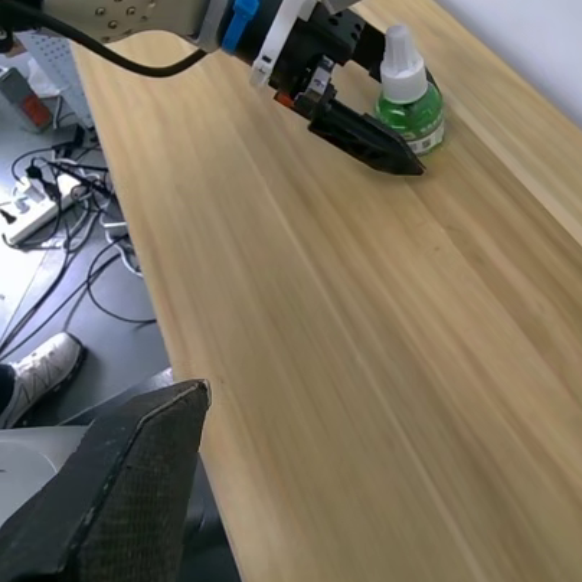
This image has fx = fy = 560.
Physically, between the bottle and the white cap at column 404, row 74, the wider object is the bottle.
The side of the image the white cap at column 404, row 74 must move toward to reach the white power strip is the left.
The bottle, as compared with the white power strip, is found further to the right in the image.
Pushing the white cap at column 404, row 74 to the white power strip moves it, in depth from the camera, farther
